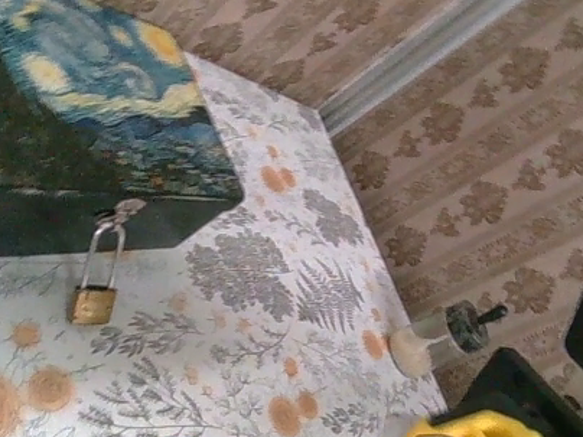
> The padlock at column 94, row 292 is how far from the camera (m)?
0.381 m.
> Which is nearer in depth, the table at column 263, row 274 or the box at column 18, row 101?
The box is closer to the camera.
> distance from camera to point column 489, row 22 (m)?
I'd estimate 0.840 m.
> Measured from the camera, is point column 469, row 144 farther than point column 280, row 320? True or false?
True.
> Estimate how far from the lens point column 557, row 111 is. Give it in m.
The depth is 0.770 m.
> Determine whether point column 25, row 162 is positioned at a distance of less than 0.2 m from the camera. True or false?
False.
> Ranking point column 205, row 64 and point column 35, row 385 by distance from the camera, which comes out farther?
Probably point column 205, row 64.
